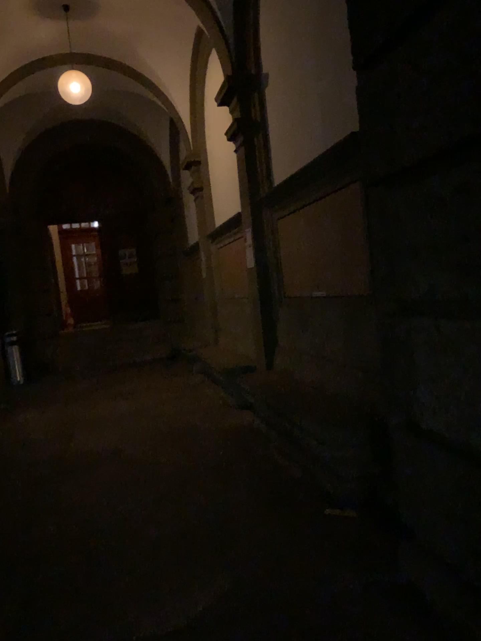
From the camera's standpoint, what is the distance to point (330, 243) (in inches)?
161

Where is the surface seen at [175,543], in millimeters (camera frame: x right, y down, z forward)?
(-359, 1290, 3004)

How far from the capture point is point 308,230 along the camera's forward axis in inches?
175

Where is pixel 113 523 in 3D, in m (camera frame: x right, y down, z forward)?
(-0.79, 1.32, 3.36)

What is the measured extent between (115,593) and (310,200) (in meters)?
3.11

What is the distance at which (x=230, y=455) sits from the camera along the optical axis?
4453 millimetres

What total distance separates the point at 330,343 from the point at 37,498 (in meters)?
2.48

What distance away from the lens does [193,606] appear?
2398mm

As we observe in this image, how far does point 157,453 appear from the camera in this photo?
470 centimetres

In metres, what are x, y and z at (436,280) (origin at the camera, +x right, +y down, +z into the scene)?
(0.72, -0.12, 1.96)

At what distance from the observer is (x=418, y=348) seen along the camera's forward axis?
2129 millimetres

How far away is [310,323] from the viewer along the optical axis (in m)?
4.55

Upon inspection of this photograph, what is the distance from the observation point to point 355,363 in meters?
3.73

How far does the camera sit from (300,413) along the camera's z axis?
4.17 m
